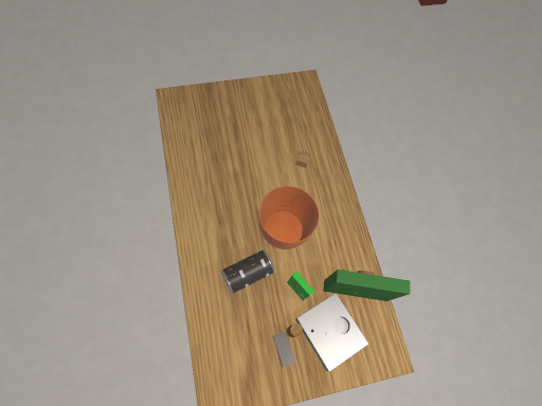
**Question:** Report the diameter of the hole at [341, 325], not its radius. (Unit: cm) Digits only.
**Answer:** 4.1

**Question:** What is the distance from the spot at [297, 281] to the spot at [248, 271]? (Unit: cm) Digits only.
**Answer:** 12.7

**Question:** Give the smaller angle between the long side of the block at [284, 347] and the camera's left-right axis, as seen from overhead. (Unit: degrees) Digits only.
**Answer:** 71

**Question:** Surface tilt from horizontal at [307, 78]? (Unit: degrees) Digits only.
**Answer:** 0

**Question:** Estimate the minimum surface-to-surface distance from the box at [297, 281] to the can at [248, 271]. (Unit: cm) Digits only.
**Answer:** 4.2

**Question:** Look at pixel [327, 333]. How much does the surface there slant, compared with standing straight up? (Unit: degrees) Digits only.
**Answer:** 89

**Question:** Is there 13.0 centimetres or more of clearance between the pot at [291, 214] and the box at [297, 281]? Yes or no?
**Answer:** no

